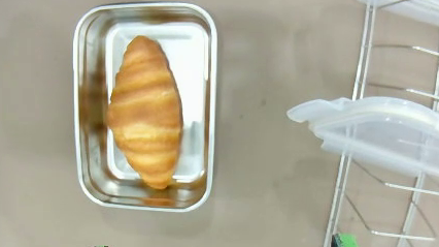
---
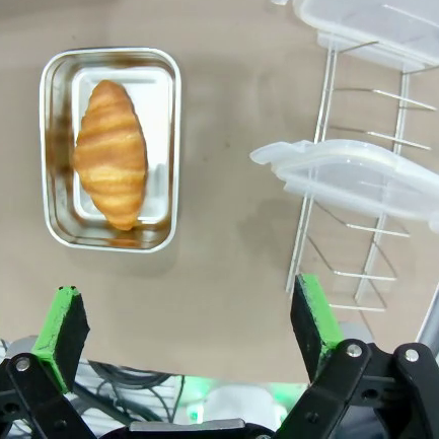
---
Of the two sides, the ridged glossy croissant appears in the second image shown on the left.
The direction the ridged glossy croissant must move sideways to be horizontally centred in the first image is right.
